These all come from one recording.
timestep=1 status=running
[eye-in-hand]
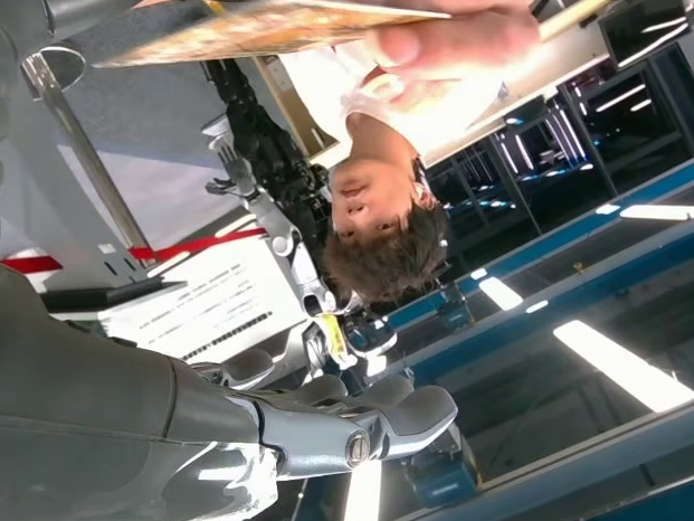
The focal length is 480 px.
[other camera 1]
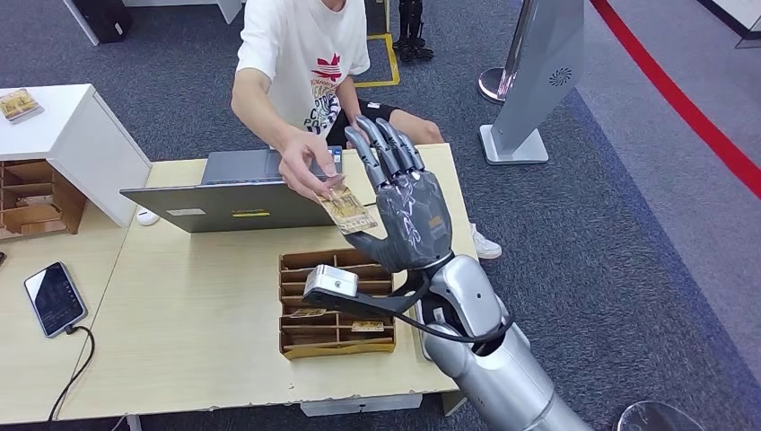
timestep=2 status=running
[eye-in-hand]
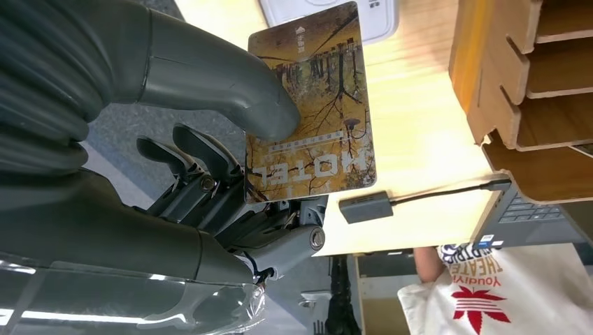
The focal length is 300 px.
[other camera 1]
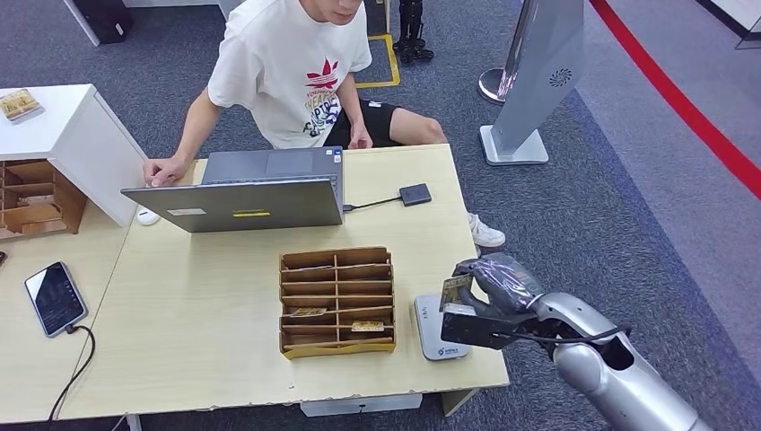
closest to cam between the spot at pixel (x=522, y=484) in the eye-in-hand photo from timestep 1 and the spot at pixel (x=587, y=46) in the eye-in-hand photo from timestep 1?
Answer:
spot at pixel (x=522, y=484) in the eye-in-hand photo from timestep 1
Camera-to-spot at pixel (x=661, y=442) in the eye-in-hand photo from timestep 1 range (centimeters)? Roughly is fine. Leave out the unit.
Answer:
195
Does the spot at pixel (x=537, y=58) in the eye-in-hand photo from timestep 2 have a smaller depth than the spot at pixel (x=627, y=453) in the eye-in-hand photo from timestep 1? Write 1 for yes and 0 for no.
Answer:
1
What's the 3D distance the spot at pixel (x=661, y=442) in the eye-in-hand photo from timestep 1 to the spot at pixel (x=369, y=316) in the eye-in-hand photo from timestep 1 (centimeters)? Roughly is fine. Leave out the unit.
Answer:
126
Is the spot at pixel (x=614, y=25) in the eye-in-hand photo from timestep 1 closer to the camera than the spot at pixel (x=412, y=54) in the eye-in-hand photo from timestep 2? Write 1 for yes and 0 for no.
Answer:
0
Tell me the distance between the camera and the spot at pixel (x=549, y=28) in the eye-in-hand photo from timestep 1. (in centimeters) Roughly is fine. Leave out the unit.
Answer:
233
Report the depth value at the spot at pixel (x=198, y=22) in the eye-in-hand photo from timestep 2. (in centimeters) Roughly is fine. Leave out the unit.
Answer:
25
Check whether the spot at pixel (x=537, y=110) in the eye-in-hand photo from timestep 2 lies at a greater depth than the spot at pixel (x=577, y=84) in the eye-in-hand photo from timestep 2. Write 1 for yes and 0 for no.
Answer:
1
